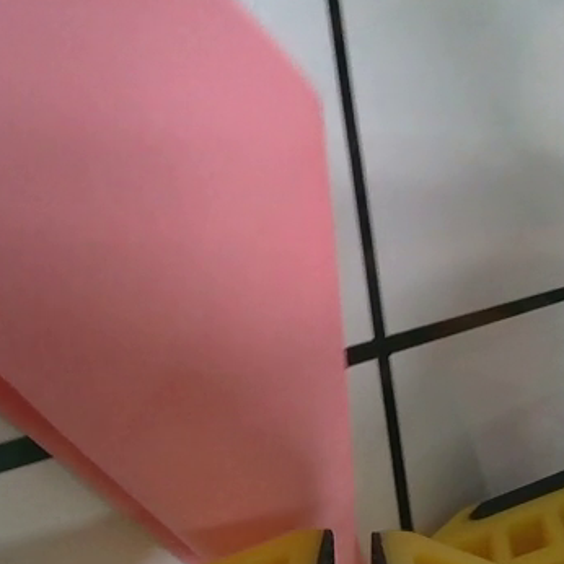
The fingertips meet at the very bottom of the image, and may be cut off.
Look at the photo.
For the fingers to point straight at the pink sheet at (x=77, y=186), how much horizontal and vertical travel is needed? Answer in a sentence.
That's 3.9 cm to the left and 4.9 cm up.
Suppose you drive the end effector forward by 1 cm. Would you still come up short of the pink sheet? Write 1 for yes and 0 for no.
1
